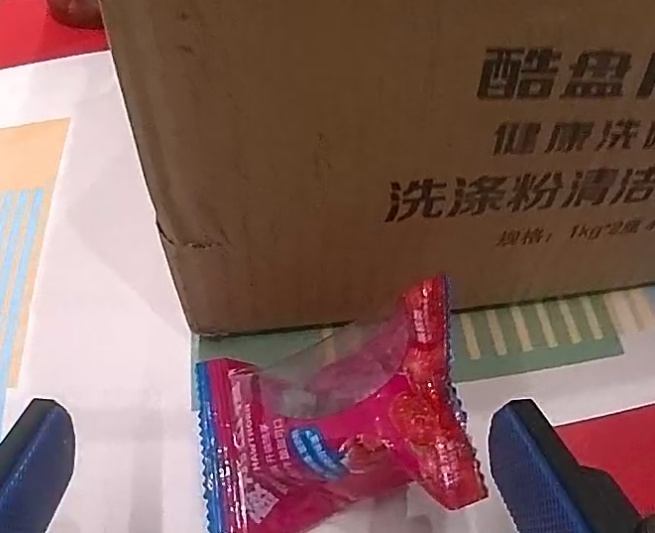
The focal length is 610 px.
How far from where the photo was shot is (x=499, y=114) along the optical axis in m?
0.116

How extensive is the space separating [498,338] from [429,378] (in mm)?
54

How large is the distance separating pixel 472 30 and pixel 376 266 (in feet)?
0.226

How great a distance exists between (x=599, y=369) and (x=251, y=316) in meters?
0.107

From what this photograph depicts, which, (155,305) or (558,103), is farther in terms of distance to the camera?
(155,305)

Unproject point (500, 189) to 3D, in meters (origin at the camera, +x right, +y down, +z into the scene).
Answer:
(0.040, -0.017, 0.135)

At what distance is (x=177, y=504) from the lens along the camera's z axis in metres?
0.150

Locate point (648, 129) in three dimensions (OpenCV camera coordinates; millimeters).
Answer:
(75, -31, 124)

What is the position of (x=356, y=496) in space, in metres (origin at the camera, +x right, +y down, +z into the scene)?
(0.008, 0.056, 0.142)

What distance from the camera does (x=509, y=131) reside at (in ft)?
0.395

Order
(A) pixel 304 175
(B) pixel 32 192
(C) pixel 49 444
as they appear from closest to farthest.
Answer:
(C) pixel 49 444, (A) pixel 304 175, (B) pixel 32 192

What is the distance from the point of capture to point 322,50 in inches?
3.93

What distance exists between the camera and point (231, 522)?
0.139 m

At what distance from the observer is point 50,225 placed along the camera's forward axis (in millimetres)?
205

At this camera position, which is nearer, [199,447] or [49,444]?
[49,444]

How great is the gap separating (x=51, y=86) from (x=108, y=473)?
0.186m

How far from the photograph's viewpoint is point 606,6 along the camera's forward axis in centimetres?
9.7

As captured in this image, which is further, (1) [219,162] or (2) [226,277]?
(2) [226,277]

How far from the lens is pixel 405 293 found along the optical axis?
151mm

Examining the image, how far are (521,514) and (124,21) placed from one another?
0.358ft

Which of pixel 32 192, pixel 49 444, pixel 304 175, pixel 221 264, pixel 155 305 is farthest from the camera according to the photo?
pixel 32 192

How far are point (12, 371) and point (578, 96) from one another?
0.174 meters

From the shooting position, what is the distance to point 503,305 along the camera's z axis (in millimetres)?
187
